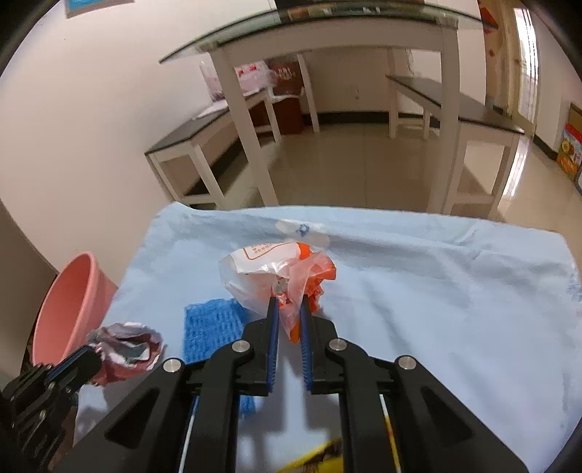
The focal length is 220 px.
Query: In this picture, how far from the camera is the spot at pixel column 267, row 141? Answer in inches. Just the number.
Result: 63.0
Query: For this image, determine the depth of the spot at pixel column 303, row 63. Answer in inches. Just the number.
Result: 44.2
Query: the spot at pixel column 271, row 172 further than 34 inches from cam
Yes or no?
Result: Yes.
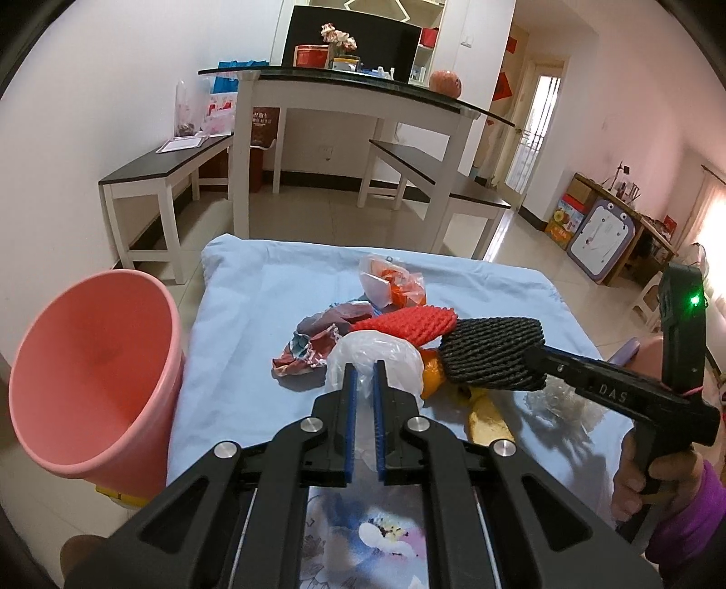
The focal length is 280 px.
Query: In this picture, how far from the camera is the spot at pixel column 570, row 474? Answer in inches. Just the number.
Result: 6.7
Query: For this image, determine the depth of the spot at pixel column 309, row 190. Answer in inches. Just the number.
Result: 70.9
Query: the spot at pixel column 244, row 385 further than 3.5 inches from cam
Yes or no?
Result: Yes.
